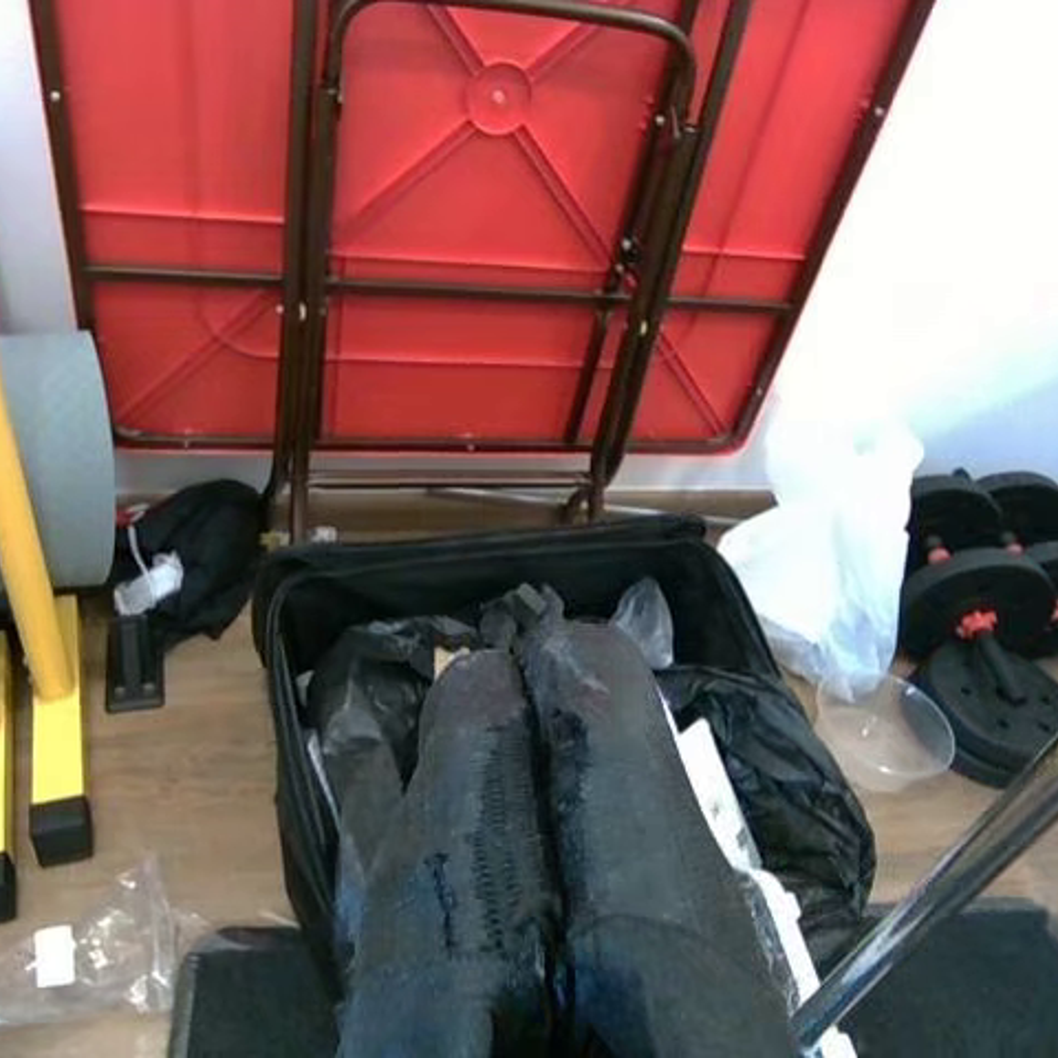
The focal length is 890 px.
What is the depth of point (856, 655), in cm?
118.6
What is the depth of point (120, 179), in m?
0.87
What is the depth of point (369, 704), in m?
0.79
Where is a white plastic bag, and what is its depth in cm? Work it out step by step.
Pixel: (818, 560)
Endpoints: (797, 672), (831, 423)
Apparent span = sqrt((831 - 797)^2 + (672 - 423)^2) = 251 px
Real span: about 34.1 cm
Depth = focal length * real span / apparent span = 890 * 34.1 / 251 = 120.9 cm
